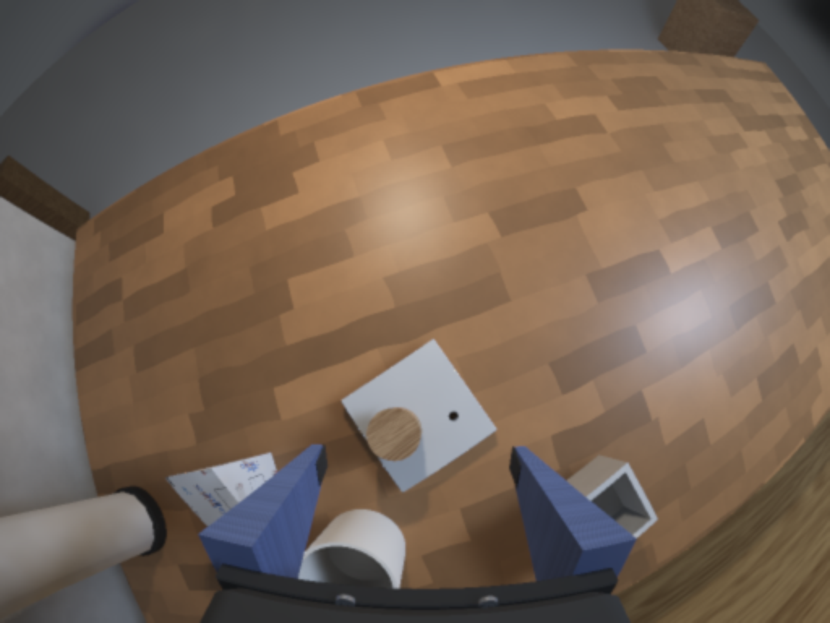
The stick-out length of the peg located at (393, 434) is 4.4cm.
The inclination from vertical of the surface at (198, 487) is 54 deg.
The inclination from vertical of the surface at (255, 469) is 0 deg.
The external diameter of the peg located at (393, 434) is 4.4cm.
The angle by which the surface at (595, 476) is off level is 89 deg.
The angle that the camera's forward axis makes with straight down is 14 deg.
